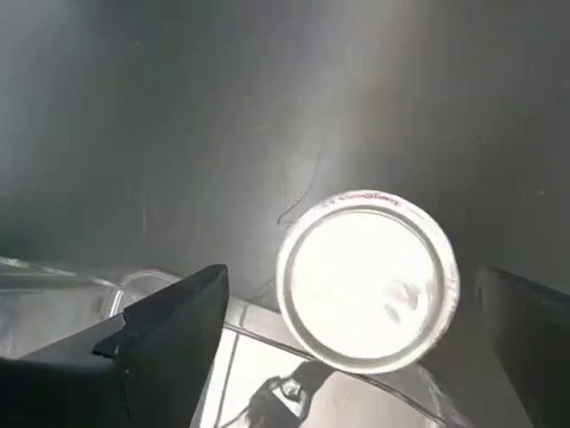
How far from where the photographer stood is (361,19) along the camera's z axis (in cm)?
25.3

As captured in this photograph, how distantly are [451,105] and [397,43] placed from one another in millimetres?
55

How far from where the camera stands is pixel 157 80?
0.929 ft

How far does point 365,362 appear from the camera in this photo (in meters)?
0.125

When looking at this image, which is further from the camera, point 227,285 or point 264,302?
point 264,302

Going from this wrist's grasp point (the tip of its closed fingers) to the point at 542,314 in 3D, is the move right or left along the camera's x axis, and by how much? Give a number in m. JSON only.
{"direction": "right", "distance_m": 0.033}

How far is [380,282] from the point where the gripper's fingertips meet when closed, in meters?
0.018

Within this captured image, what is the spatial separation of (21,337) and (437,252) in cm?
29.8

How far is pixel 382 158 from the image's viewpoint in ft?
0.799

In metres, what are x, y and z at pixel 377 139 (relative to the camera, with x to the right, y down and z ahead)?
(0.060, -0.048, 0.245)

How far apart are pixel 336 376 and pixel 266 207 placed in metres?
0.115

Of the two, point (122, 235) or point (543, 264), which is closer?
point (543, 264)

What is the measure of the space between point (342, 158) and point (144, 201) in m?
0.142

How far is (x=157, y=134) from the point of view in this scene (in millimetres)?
280

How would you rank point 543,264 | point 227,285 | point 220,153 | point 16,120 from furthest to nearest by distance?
point 16,120 → point 220,153 → point 543,264 → point 227,285

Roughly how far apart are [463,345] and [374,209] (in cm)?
15.5

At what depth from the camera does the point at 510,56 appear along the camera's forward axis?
0.231 m

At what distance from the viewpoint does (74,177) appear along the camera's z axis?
0.292 metres

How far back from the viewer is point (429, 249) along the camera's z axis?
0.117m

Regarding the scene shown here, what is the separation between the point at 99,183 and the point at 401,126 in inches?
8.51

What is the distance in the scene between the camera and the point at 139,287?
0.275m

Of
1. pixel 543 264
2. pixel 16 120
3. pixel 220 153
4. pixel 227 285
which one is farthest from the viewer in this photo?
pixel 16 120

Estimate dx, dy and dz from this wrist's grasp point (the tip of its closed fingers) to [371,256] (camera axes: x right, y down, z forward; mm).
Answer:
(8, -7, 14)

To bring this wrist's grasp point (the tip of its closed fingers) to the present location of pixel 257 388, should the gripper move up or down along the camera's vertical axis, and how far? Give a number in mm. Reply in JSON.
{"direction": "down", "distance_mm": 88}

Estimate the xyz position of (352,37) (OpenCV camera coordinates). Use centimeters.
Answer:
(4.5, -11.8, 25.4)

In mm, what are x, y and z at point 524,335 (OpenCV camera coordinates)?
(52, 26, 79)

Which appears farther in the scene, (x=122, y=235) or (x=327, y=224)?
(x=122, y=235)
